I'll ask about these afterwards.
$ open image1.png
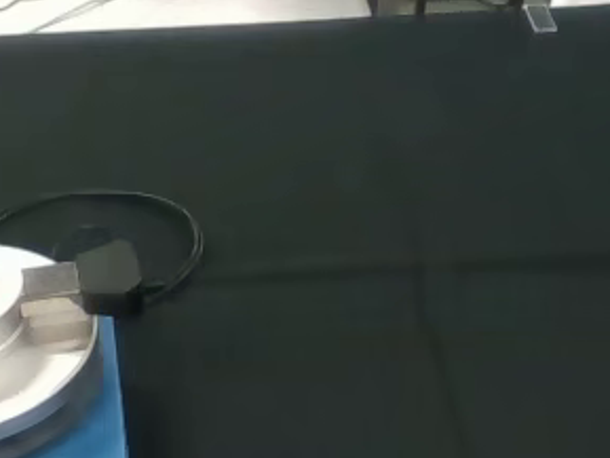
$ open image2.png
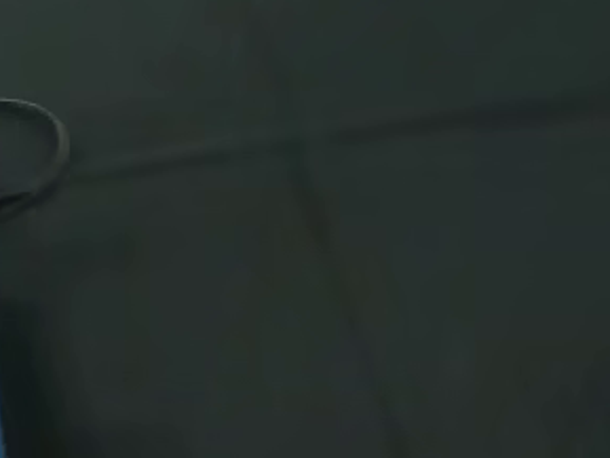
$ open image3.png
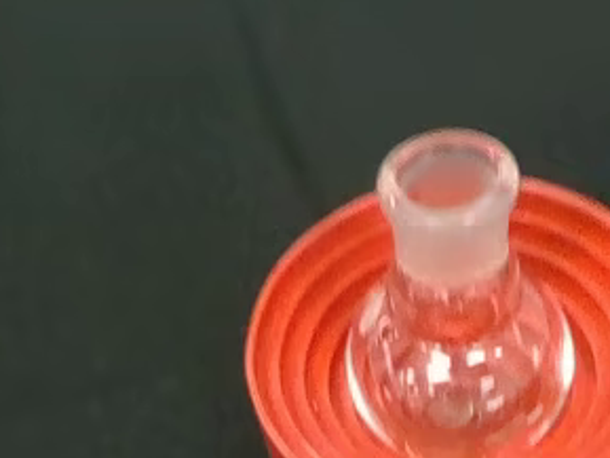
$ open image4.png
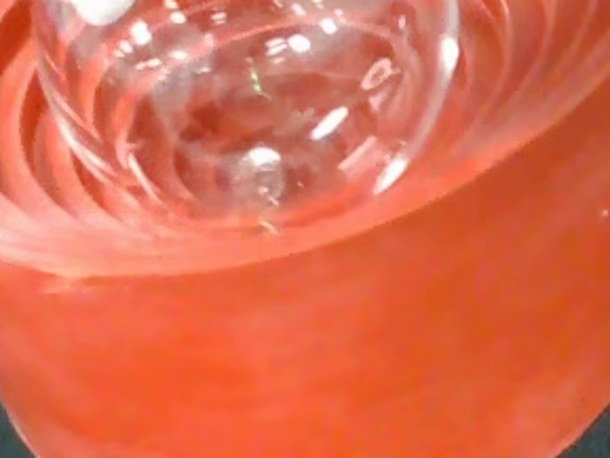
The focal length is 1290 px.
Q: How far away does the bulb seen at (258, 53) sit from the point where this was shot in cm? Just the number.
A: 14.5
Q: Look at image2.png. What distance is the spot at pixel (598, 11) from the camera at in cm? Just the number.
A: 87.5
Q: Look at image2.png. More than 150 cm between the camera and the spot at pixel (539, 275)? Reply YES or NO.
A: NO
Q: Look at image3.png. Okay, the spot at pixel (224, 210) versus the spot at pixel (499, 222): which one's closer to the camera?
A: spot at pixel (499, 222)
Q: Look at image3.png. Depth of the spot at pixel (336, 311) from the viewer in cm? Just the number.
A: 30.5
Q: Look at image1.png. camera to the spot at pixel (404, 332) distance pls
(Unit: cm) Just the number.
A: 76.4
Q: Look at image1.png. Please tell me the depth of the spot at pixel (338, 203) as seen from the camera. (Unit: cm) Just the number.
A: 87.2
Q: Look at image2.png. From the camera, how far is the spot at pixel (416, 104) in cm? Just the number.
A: 79.9
